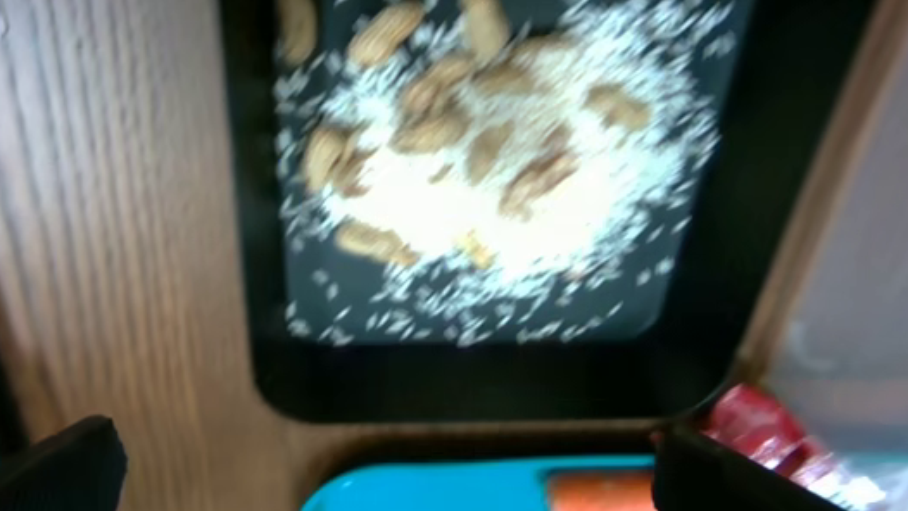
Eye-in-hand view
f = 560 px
Centering the tool tip on the carrot calls for a sideways translation of 10.6 cm right.
To be level with the carrot, the gripper must still advance 12.5 cm.
To aim directly at the carrot, the end effector must shift, in its own camera frame, down.
